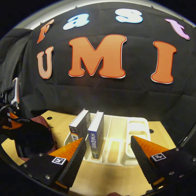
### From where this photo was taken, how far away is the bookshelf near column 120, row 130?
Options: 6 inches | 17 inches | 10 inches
17 inches

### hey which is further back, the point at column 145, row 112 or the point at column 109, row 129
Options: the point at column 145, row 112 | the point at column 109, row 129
the point at column 145, row 112

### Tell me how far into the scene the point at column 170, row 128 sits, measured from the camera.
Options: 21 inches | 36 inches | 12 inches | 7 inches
21 inches

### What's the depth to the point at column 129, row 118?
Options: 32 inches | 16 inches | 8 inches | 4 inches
16 inches

